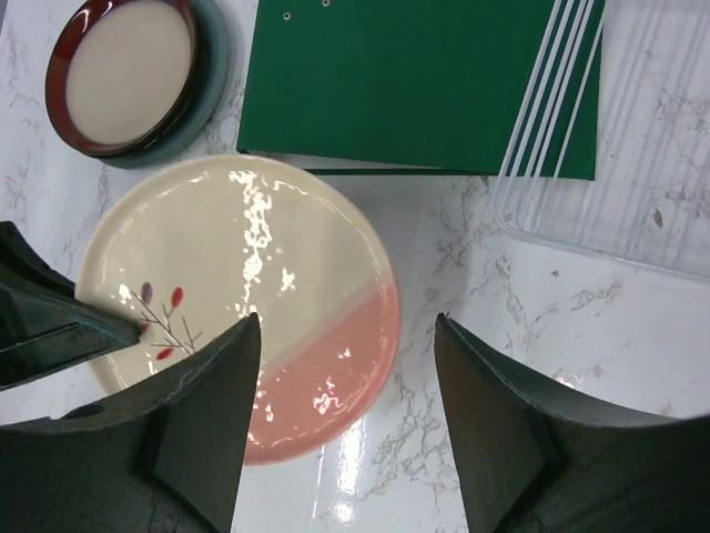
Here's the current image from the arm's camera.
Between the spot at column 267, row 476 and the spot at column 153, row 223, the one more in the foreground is the spot at column 153, row 223.
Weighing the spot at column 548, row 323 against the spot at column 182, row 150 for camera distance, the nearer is the spot at column 548, row 323.
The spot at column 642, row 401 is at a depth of 30.6cm.
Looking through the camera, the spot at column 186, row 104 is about 44.0cm away.
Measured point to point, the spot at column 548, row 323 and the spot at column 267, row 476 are 28.2cm apart.
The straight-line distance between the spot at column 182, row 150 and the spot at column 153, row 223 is 23.9cm.
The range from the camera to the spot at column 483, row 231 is 35.7cm.
